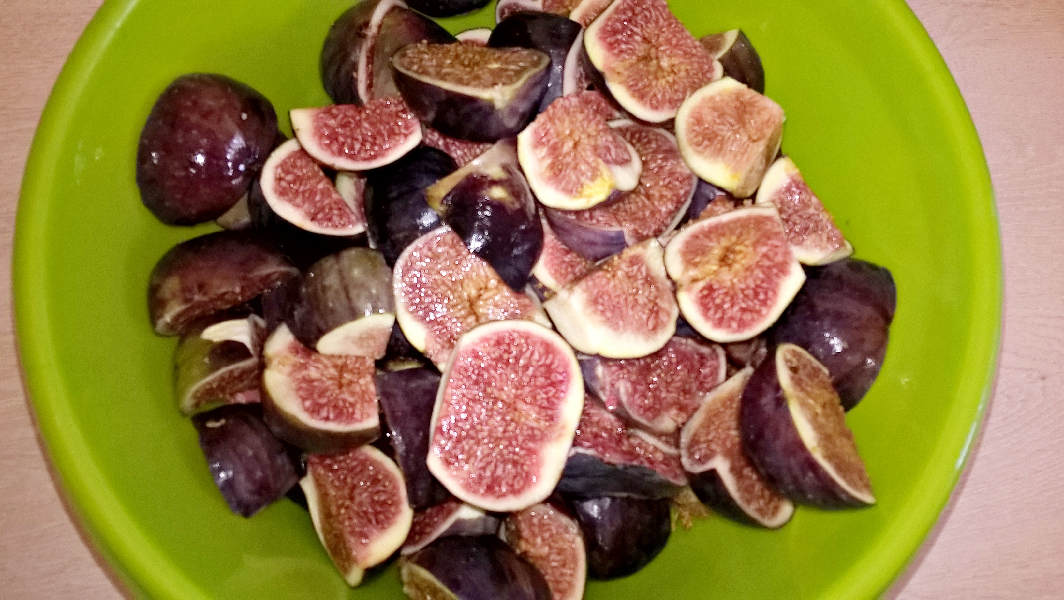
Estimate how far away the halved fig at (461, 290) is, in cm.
29.2
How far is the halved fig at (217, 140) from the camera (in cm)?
32.2
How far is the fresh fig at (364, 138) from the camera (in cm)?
32.1
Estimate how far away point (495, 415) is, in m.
0.273
